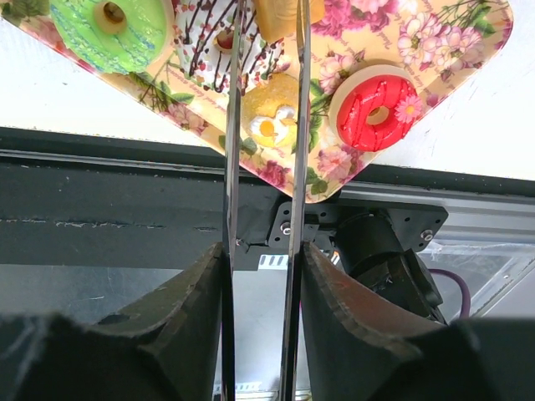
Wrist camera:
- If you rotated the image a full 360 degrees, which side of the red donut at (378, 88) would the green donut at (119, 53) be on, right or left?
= left
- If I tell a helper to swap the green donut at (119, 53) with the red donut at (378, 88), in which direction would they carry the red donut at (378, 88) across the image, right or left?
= left
